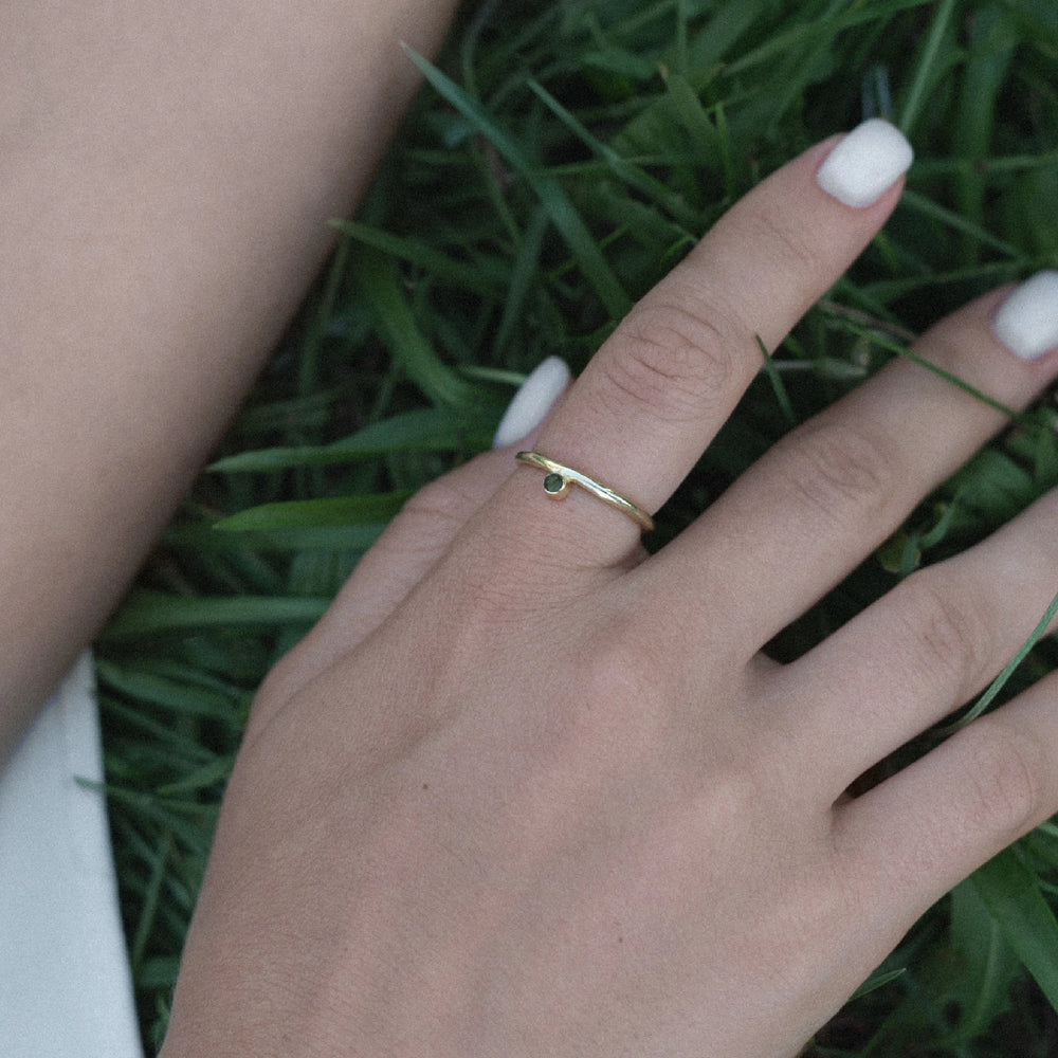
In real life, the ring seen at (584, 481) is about eighteen millimetres long.
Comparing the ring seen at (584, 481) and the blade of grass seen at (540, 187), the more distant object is the blade of grass.
